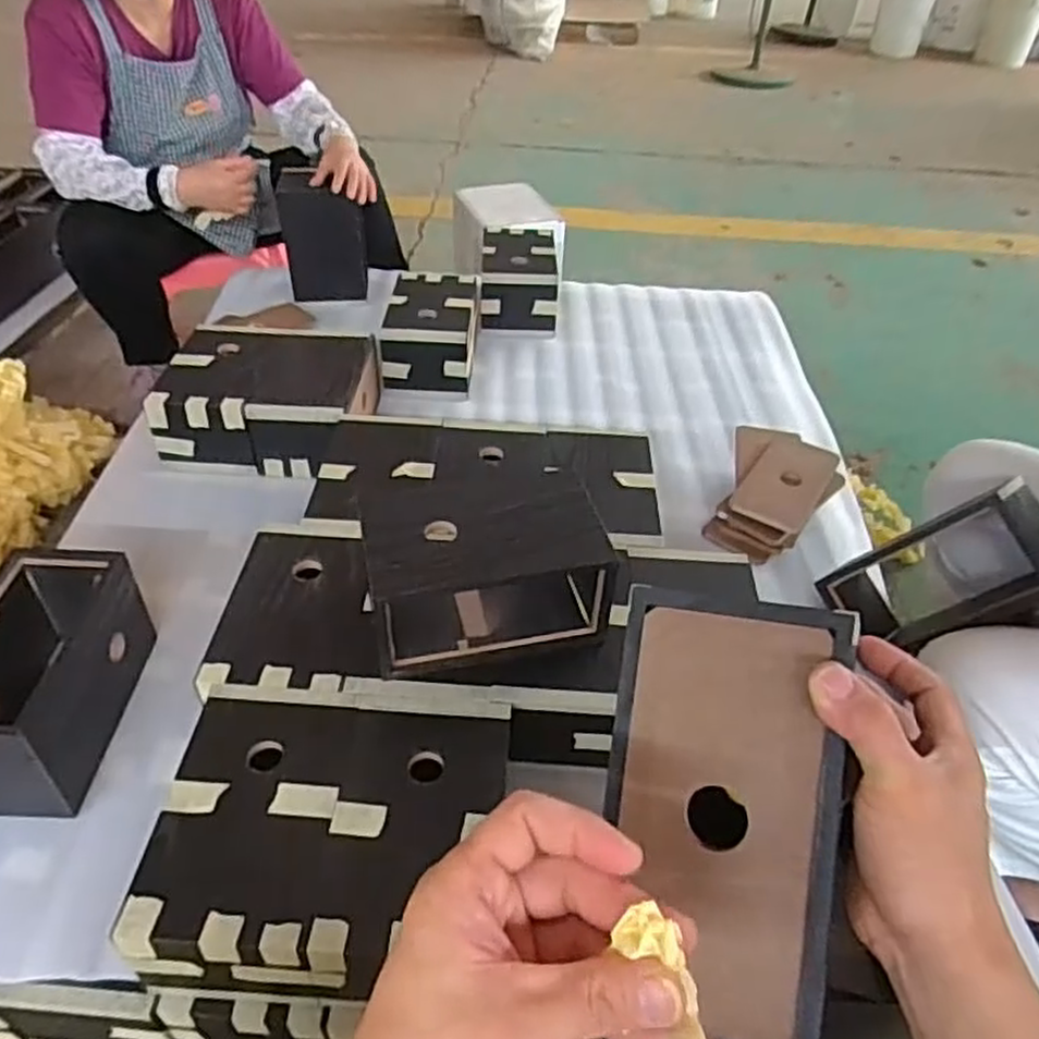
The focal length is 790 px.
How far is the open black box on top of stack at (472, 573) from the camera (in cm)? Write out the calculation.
Edges: (367, 593), (611, 544)
Actual size ≈ 23.4 cm
Size in the image = sqrt((611 - 367)^2 + (593 - 544)^2) = 249 px
Depth = focal length * actual size / size in the image = 790 * 23.4 / 249 = 74.2 cm
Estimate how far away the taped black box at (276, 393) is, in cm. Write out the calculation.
Edges: (146, 396), (377, 408)
Actual size ≈ 33.8 cm
Size in the image = sqrt((377 - 146)^2 + (408 - 396)^2) = 231 px
Depth = focal length * actual size / size in the image = 790 * 33.8 / 231 = 115.6 cm
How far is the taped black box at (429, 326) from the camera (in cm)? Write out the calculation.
Edges: (429, 273), (429, 391)
Actual size ≈ 19.8 cm
Size in the image = 391 - 273 = 118 px
Depth = focal length * actual size / size in the image = 790 * 19.8 / 118 = 132.6 cm
